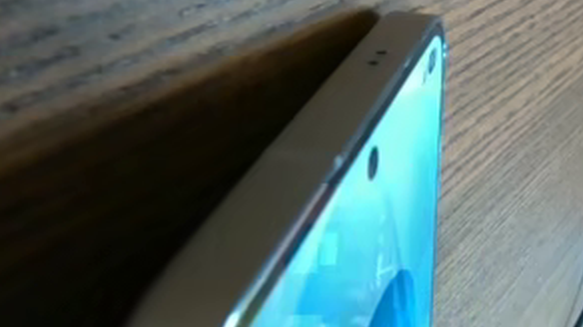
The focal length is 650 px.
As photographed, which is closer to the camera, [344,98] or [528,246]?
[344,98]

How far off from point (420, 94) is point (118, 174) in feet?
0.123

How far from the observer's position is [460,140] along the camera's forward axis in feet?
0.408

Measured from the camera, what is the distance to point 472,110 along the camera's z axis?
0.125m

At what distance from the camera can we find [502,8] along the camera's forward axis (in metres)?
0.122

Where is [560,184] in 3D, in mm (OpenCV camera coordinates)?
(85, 6, 196)

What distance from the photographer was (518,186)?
16.1cm

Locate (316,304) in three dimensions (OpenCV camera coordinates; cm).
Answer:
(0.2, 1.4, 6.3)

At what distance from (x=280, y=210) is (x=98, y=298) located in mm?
22

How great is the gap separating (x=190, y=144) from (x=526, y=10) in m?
0.089

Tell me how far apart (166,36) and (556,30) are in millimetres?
113

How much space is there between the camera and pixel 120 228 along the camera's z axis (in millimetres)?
68

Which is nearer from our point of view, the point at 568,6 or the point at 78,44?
the point at 78,44

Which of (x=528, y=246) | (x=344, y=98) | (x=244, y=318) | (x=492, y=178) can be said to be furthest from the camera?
(x=528, y=246)

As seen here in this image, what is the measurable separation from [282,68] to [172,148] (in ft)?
0.057

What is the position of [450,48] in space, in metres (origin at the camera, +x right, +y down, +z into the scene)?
(0.027, -0.020, 0.110)

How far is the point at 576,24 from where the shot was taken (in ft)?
0.525

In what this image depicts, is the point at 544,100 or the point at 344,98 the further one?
the point at 544,100

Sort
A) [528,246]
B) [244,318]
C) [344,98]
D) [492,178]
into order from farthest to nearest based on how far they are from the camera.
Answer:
[528,246], [492,178], [344,98], [244,318]

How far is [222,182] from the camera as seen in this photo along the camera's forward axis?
0.254 ft

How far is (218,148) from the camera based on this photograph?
0.075 meters

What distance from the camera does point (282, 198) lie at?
0.202 feet
